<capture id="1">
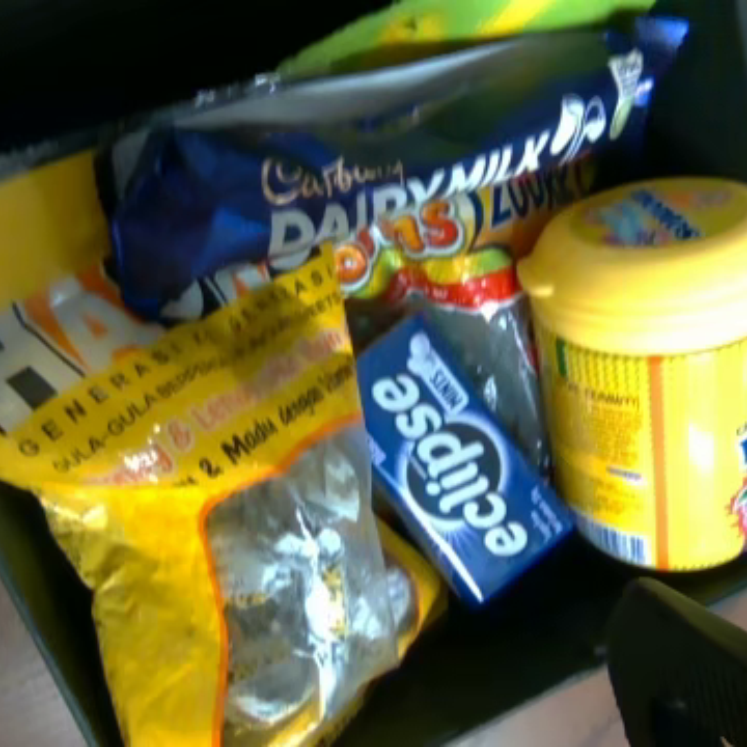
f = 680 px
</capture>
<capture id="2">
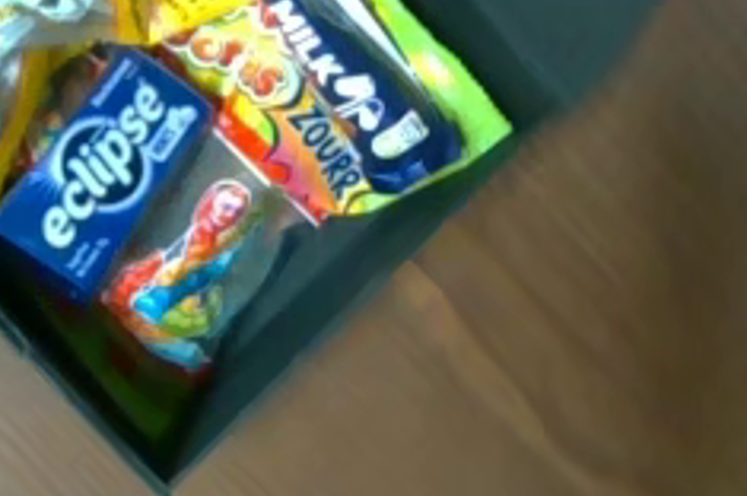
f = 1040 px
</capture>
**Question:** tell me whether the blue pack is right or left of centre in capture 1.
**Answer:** right

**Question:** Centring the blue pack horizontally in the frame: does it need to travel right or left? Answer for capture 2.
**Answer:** right

